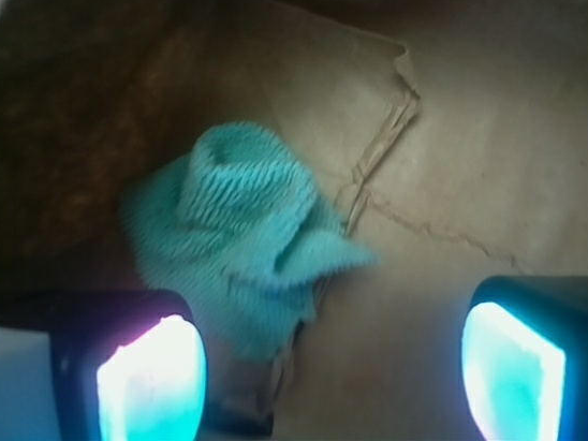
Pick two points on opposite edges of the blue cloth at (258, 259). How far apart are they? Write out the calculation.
True size ≈ 7.8 cm
Endpoints: (169, 163), (312, 318)
Size in pixels = √((312 − 169)² + (318 − 163)²) = 211 px
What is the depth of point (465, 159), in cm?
13.3
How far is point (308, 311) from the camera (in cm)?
12.3
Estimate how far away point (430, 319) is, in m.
0.13
